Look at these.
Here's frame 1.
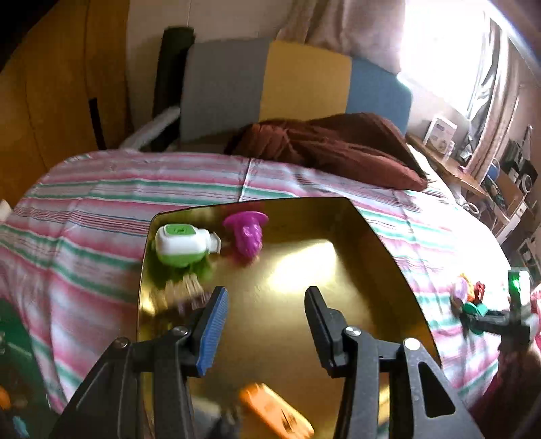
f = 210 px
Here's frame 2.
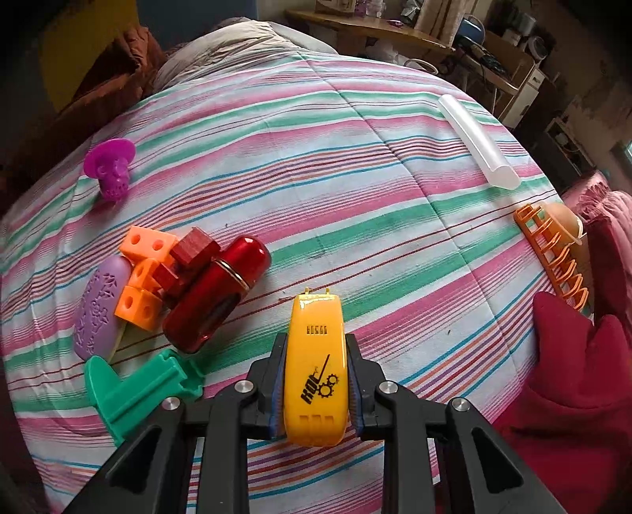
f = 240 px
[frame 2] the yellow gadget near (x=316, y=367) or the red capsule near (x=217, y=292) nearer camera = the yellow gadget
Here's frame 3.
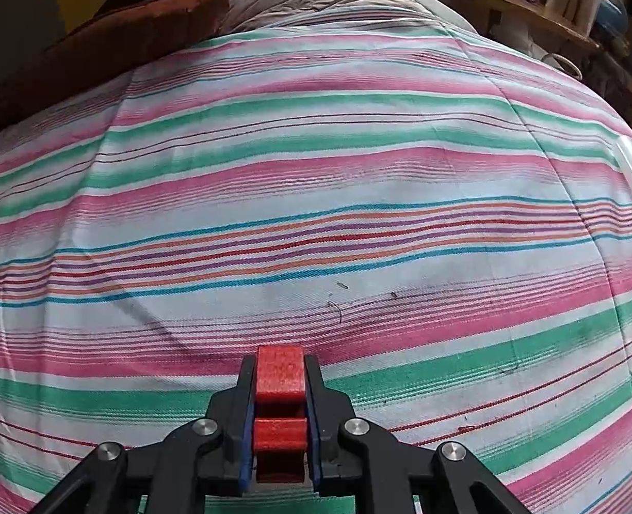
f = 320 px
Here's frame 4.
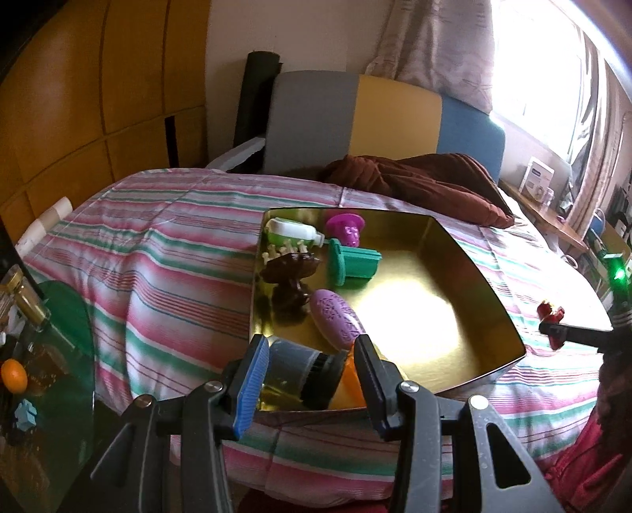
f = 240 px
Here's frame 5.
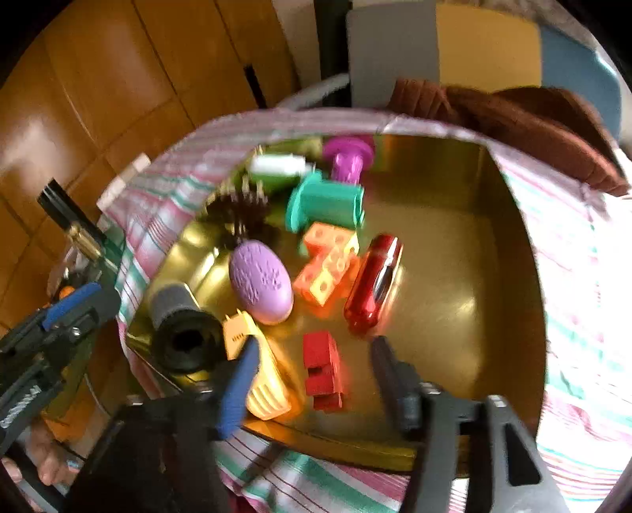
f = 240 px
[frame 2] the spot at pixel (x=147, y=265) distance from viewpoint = 4.8 in
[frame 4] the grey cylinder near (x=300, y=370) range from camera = 6.4 in
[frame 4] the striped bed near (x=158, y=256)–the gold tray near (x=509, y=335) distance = 19.1 in
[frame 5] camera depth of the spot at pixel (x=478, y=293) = 6.1 in
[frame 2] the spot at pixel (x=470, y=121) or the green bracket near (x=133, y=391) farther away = the spot at pixel (x=470, y=121)
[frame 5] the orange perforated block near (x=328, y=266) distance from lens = 6.7 in
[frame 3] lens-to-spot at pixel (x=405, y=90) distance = 8.2 in
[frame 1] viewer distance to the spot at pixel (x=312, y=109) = 30.7 in
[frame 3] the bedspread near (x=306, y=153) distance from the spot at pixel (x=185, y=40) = 7.6 in
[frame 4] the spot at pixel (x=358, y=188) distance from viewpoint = 21.1 in
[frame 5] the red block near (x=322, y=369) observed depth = 5.5 in
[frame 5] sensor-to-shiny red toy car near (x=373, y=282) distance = 6.3 in
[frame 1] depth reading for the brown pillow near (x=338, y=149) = 16.7 in
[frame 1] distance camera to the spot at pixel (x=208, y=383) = 6.3 in
